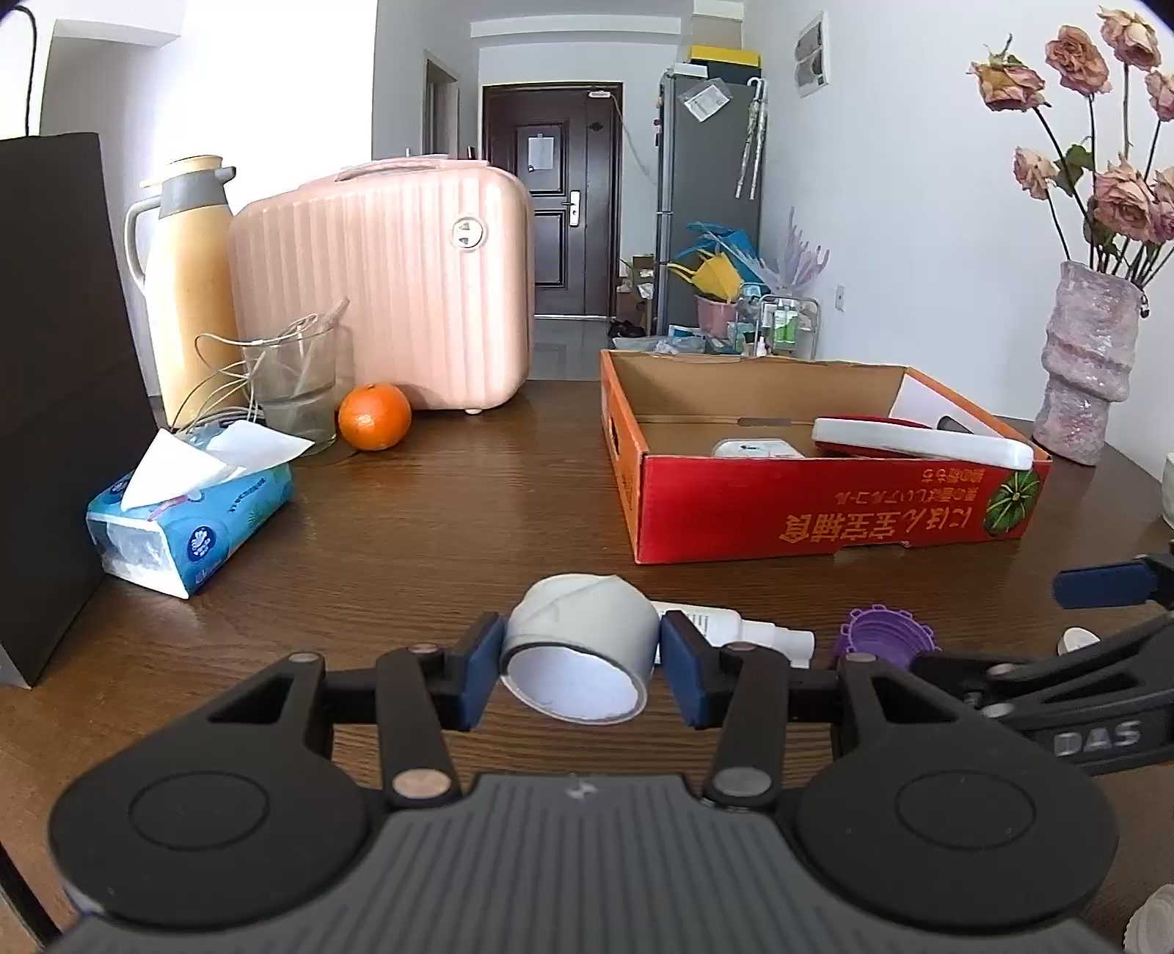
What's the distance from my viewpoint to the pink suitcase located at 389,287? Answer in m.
The camera is 0.449 m from the pink suitcase located at 389,287.
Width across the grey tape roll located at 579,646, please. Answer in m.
About 0.039 m across.
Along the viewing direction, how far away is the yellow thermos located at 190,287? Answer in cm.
Close to 44.8 cm.
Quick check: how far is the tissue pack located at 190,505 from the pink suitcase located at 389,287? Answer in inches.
Estimated: 10.6 in.
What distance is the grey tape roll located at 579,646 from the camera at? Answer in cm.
That's 12.9 cm.
